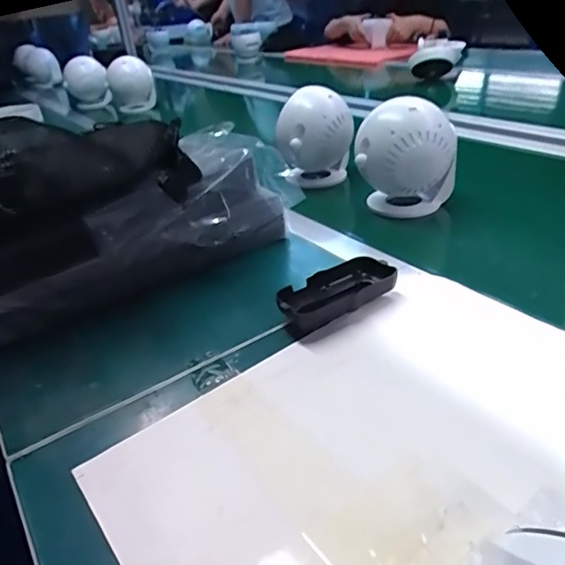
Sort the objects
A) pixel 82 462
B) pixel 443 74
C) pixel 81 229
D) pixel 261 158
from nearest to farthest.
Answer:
pixel 82 462 → pixel 81 229 → pixel 261 158 → pixel 443 74

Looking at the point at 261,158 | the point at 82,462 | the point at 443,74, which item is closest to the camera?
the point at 82,462

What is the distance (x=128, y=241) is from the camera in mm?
458

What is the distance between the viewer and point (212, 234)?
51.4 cm

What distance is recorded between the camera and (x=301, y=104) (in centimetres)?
68.2

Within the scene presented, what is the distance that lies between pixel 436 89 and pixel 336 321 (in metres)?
1.08

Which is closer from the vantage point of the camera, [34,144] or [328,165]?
[34,144]

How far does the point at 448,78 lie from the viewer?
50.76 inches

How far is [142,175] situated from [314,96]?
0.33 metres

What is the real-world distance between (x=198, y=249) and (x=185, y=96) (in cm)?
244.8

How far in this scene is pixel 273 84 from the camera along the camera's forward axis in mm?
2055

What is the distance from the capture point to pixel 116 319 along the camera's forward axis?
0.52m

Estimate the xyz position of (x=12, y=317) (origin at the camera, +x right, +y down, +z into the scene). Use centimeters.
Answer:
(-24.0, 3.1, 44.8)

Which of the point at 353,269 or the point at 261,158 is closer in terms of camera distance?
the point at 353,269

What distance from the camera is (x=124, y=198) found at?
45.3 cm

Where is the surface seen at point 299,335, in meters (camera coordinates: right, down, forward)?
(0.014, 0.045, 0.428)

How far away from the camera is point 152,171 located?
497 millimetres

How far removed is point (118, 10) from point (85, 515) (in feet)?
7.63

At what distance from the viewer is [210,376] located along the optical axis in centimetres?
39.8

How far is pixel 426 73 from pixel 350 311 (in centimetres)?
101.8

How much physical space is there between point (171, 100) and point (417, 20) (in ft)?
4.63

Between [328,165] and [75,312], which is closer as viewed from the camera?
[75,312]

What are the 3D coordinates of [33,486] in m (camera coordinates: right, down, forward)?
(-0.159, 0.129, 0.321)
